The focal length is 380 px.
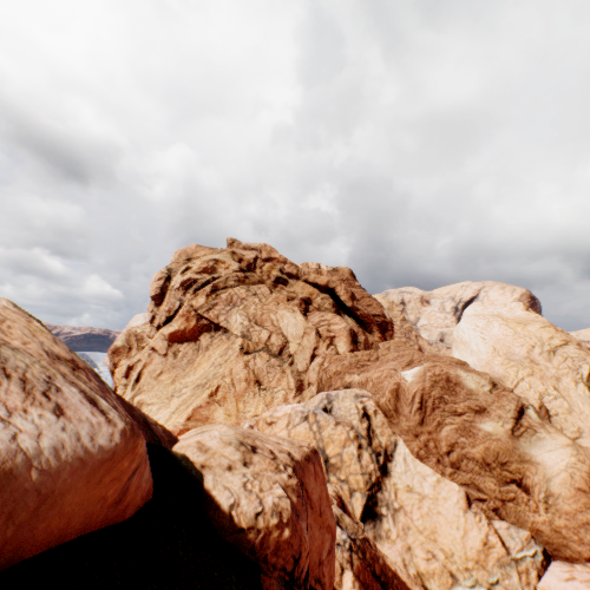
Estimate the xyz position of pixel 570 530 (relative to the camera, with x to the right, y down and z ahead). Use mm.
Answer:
(17128, 14656, 22220)

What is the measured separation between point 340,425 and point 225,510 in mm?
22426

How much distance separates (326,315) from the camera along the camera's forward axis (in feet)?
147

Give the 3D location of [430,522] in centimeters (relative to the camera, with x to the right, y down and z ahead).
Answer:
(870, 1463, 2330)

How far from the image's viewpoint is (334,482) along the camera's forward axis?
83.6 feet

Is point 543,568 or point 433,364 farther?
point 433,364

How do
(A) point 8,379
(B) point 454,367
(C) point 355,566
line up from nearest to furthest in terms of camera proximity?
(A) point 8,379
(C) point 355,566
(B) point 454,367

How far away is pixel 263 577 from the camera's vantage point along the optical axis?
595 cm

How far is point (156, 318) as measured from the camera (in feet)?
144

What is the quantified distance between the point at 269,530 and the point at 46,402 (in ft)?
13.9

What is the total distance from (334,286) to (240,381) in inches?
770

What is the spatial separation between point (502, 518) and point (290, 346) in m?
23.1

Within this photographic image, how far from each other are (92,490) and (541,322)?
132 ft

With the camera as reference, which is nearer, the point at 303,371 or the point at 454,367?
the point at 454,367

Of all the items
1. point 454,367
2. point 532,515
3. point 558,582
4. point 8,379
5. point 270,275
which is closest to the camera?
point 8,379

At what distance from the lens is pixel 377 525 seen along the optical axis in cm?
2387

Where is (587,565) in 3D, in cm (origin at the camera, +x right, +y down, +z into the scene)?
(1795, 1666, 2183)

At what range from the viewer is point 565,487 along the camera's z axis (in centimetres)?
2277

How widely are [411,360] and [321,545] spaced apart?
955 inches

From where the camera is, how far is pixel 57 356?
5462 mm

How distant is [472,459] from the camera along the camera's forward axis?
82.2 feet

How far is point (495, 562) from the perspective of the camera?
69.4ft

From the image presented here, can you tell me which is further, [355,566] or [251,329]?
[251,329]
